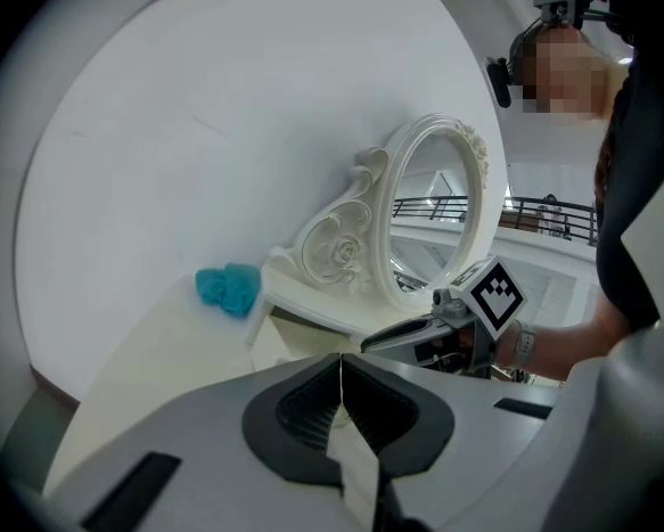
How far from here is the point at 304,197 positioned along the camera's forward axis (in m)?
0.330

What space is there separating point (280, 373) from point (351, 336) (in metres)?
0.230

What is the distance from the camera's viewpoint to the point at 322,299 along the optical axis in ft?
1.063

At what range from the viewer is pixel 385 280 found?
1.327 feet

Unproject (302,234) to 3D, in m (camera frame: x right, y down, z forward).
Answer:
(-0.056, -0.060, 0.319)

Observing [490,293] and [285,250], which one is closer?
[490,293]

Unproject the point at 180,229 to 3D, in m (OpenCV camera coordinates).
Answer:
(-0.267, -0.065, 0.247)

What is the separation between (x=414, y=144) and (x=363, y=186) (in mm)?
180

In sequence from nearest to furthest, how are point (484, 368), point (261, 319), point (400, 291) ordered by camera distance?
point (484, 368)
point (261, 319)
point (400, 291)

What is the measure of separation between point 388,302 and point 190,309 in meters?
0.431

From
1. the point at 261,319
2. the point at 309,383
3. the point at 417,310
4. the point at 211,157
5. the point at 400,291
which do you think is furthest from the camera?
the point at 417,310

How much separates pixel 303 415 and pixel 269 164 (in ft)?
1.166

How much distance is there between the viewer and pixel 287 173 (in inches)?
12.01

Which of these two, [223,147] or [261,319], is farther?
[223,147]

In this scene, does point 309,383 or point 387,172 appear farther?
point 387,172

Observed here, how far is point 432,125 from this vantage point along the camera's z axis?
34.9cm

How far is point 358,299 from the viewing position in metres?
0.401

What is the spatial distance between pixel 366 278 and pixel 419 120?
0.436m

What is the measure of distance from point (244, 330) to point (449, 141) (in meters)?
0.769

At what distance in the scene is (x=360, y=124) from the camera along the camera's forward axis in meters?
0.333

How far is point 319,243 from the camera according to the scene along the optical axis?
0.322 metres

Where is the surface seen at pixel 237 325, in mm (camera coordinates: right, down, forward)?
(-146, 90, 240)

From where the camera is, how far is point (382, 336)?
205mm
